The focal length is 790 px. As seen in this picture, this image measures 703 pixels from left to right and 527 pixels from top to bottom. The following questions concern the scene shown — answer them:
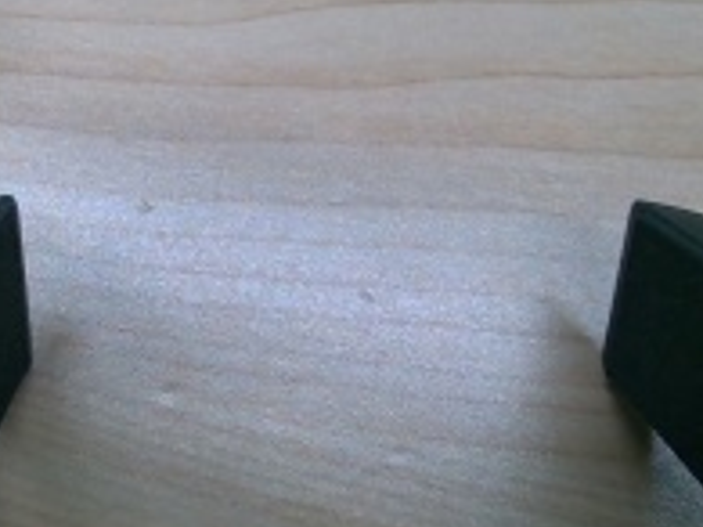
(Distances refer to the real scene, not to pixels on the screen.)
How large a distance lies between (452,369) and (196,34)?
65mm

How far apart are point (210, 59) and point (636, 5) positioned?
71 millimetres

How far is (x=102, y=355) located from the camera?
0.319 feet

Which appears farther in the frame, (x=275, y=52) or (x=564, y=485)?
(x=275, y=52)

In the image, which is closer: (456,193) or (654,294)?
(654,294)

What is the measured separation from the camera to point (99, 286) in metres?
0.10

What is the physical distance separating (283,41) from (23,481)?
0.244 feet

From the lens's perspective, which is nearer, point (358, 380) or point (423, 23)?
point (358, 380)

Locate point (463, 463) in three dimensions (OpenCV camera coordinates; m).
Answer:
(0.013, 0.024, 0.097)

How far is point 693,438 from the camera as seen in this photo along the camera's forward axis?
0.266 ft

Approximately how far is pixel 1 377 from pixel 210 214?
3.8 centimetres

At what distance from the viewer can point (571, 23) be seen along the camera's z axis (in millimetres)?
130

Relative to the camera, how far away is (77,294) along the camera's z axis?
100mm

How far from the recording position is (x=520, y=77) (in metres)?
0.12

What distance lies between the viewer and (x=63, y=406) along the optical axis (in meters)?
0.09

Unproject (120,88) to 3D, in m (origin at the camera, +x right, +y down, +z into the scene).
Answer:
(-0.035, -0.027, 0.115)

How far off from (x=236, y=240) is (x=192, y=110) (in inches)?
0.90

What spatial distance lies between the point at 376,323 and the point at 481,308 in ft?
0.05

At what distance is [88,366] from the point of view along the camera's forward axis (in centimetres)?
9.6

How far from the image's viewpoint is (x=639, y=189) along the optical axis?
117mm

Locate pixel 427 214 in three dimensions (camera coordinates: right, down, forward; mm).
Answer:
(10, -7, 111)
